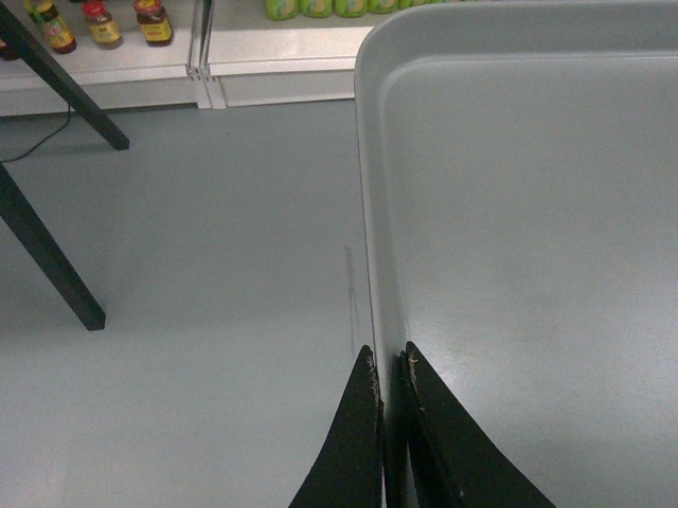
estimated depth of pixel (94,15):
112 centimeters.
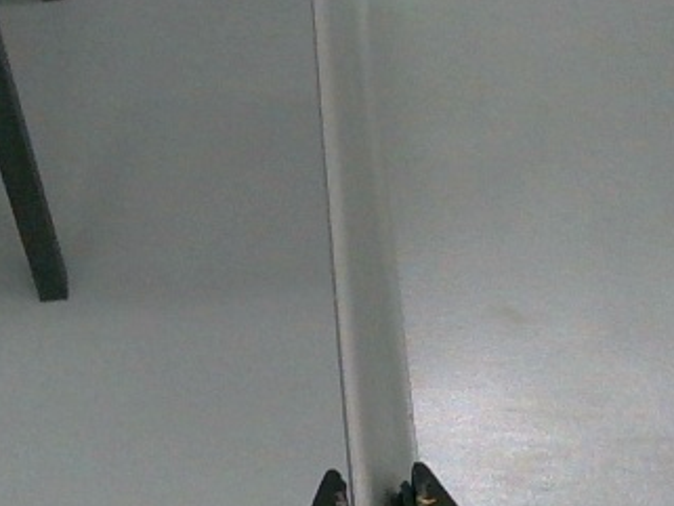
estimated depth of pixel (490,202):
12 centimeters.
